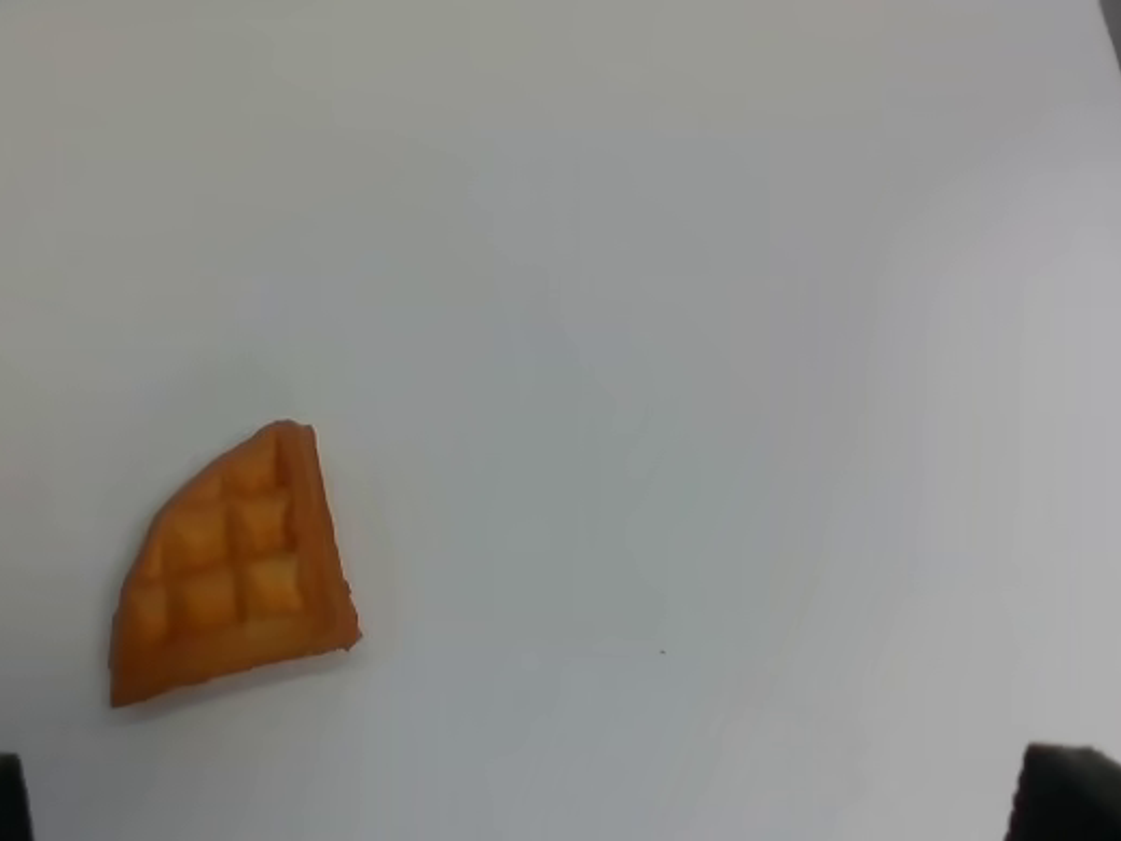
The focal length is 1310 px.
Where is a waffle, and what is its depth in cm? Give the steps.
Location: (231, 570)
Edges: (124, 583), (333, 530)
Apparent size = sqrt((333 - 124)^2 + (583 - 530)^2) = 216 px
Physical size: about 7.2 cm
Depth = focal length * physical size / apparent size = 1310 * 7.2 / 216 = 43.7 cm
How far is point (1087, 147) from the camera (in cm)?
53.2
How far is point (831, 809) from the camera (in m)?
0.443
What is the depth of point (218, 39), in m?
0.558
